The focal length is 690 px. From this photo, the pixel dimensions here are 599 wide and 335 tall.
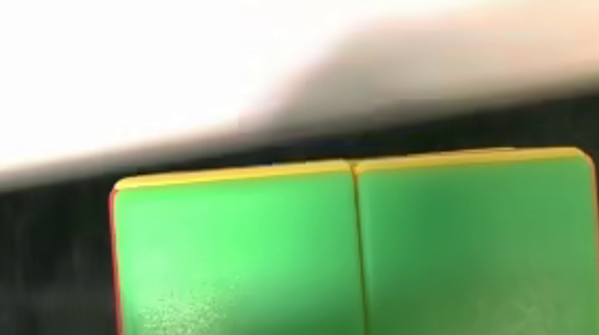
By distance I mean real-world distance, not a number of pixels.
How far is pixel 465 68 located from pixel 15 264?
163 mm

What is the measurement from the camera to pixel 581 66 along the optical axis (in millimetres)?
150

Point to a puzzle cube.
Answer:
(353, 321)

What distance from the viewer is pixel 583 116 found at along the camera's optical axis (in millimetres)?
236

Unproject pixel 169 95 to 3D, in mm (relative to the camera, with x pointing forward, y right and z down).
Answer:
(149, -27, -15)

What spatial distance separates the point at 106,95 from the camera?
0.15 m

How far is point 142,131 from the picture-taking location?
0.15 meters

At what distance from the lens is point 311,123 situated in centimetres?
14.8

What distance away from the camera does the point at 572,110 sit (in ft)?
0.78

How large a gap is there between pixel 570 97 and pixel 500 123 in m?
0.03

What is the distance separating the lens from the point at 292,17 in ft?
0.50

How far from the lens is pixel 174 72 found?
0.15 meters

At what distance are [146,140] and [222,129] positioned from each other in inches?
0.62

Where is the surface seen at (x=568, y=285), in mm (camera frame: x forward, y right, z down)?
(74, 30, 13)
